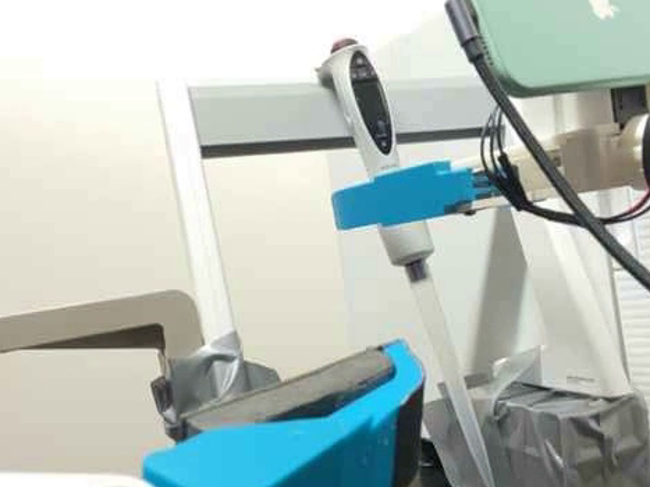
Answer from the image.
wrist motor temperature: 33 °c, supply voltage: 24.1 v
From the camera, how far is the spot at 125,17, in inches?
about 39.5 in
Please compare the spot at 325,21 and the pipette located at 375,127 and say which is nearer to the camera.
the pipette located at 375,127
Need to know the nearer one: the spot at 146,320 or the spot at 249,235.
the spot at 146,320
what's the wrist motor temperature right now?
the wrist motor is at 33 °c.
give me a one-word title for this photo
lab
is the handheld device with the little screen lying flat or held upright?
it's held roughly upright, with a slight tilt.
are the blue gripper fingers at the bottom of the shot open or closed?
looks open
